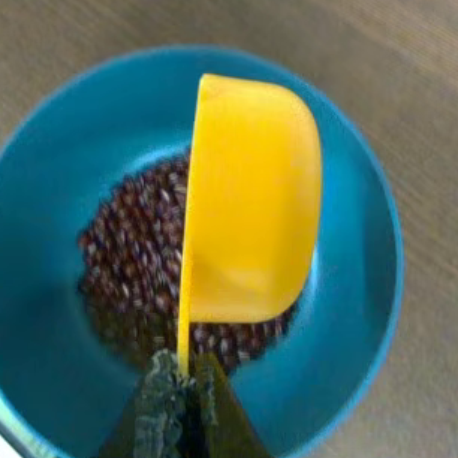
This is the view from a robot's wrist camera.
longest extent of the yellow scoop (centimeters): 5.5
